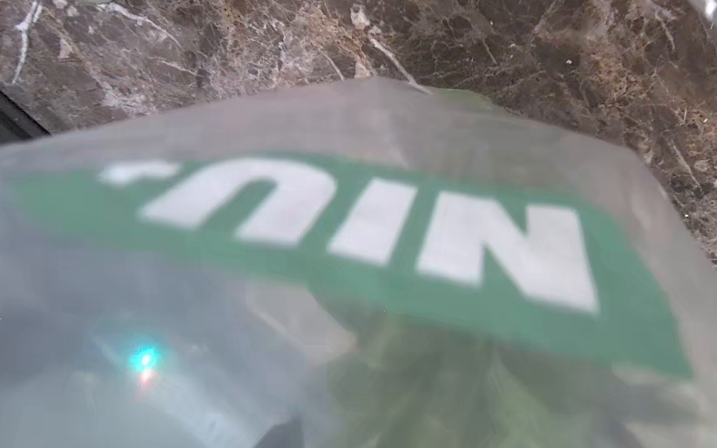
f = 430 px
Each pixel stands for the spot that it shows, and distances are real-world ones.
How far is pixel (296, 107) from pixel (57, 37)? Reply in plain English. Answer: About 22.0 centimetres.
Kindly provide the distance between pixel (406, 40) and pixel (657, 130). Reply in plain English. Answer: It's about 18.3 centimetres.
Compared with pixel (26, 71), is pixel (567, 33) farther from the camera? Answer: No.
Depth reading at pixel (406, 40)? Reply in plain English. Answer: Maybe 29.8 centimetres.
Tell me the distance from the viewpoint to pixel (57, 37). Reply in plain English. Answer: I'd estimate 39.9 centimetres.
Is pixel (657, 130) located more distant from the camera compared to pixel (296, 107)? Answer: No.
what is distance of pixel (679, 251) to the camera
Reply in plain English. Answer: That's 25.7 centimetres.
